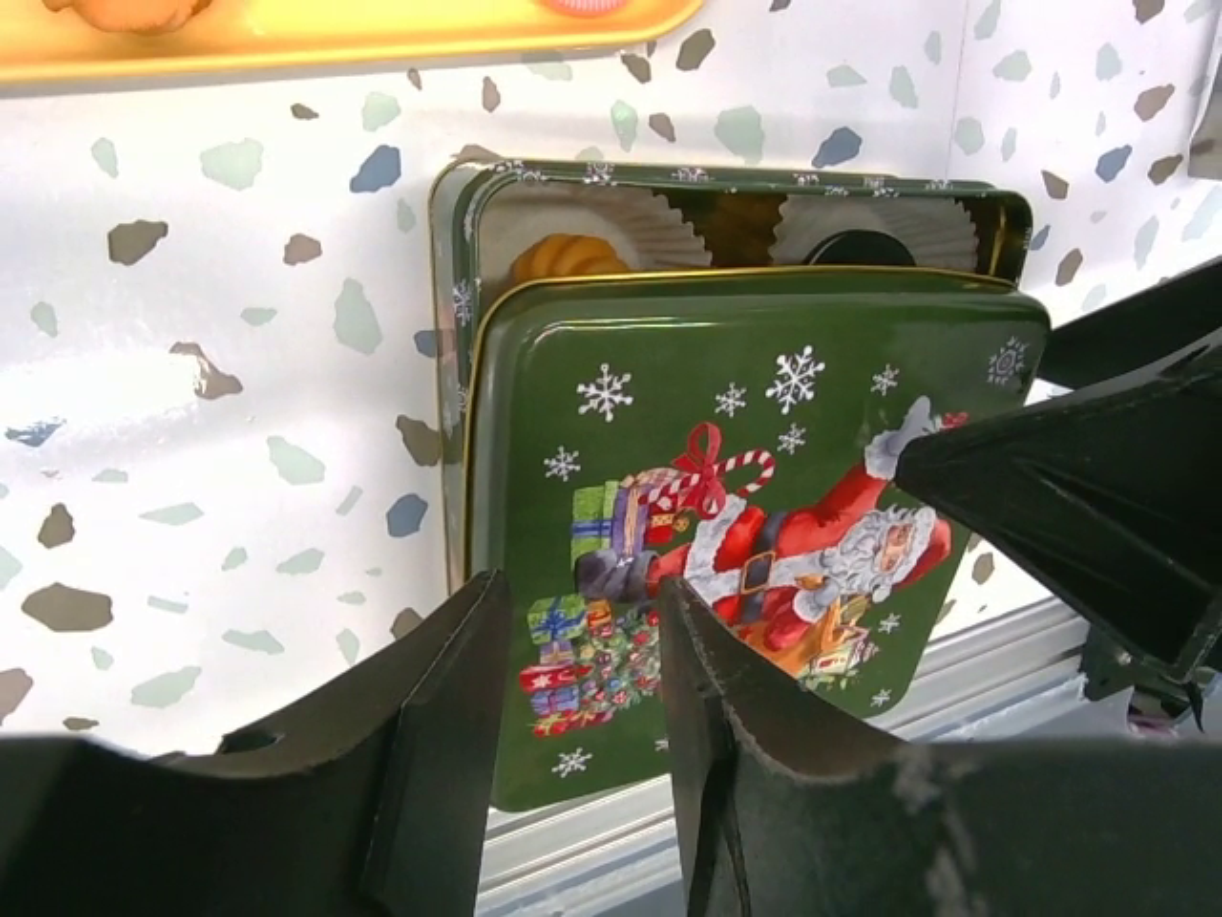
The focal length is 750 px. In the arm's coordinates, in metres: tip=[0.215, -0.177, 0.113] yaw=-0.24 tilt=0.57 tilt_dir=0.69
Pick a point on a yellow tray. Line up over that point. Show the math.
Yellow tray: at (235, 33)
Where the gripper would land: (533, 511)
Error right in the picture ~ -0.052 m
Error up in the picture ~ 0.106 m
Picture right, in the arm's axes = (cos(yaw), sin(yaw)) = (cos(-0.24), sin(-0.24)) = (0.971, -0.238)
Picture up, in the arm's axes = (-sin(yaw), cos(yaw)) = (0.238, 0.971)
Move = error right * picture right + error up * picture up = -0.052 * (0.971, -0.238) + 0.106 * (0.238, 0.971) = (-0.025, 0.115) m
New position = tip + move = (0.215, -0.177) + (-0.025, 0.115) = (0.190, -0.062) m
Distance to move = sqrt((-0.025)**2 + 0.115**2) = 0.118 m
Lined up to begin with (within 0.02 m)? 0.118 >= 0.02, so no
